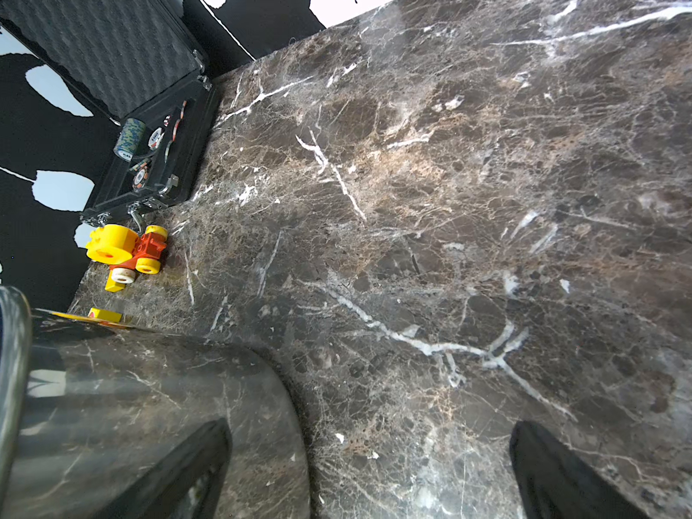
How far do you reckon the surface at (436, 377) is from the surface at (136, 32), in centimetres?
62.8
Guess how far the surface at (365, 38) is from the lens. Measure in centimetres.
36.3
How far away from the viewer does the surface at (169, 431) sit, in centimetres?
16.1
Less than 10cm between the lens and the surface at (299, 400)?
No.
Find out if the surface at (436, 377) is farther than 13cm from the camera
Yes.
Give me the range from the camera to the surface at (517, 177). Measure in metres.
0.208
